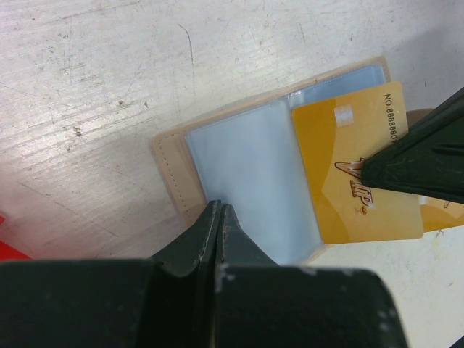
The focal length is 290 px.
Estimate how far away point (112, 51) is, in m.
0.132
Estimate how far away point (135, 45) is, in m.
0.135
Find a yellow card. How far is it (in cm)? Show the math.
Pixel: (342, 130)
Endpoints: (346, 95), (368, 241)
Size in pixels = sqrt((368 - 346)**2 + (241 - 95)**2) = 148 px
Real size ~ 8.3 cm
Depth = focal length * real size / size in pixels = 290 * 8.3 / 148 = 16.3 cm
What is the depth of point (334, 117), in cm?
15.1
